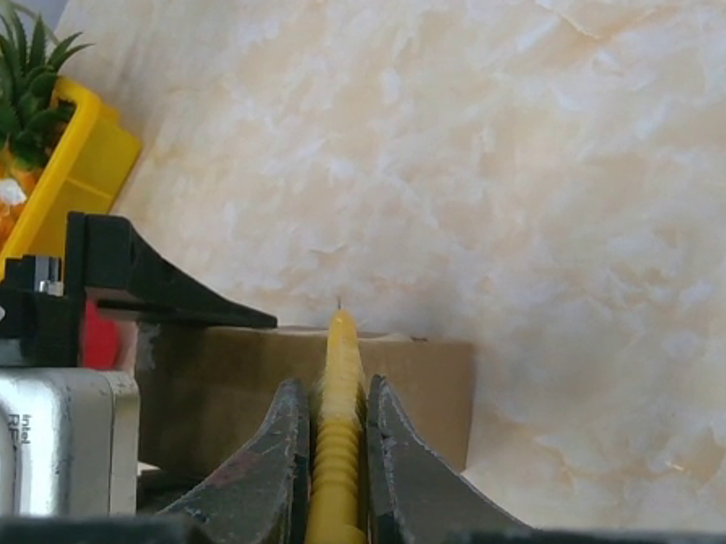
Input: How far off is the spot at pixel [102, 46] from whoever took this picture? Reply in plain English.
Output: Around 59.8 centimetres.
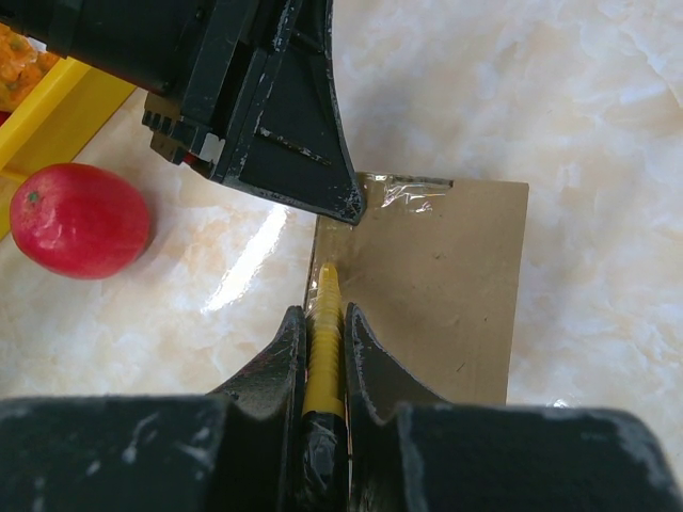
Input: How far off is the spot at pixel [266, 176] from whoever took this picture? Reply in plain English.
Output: Around 17.5 centimetres.
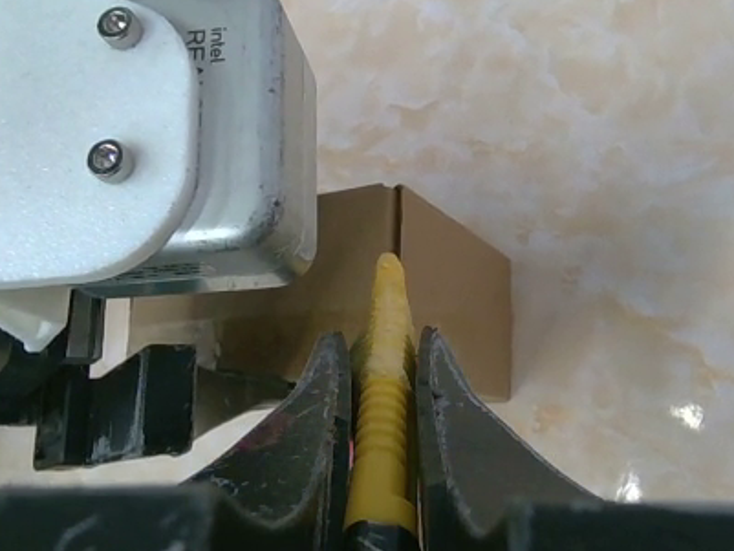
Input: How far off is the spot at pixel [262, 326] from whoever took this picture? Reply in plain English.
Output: Around 23.3 centimetres.
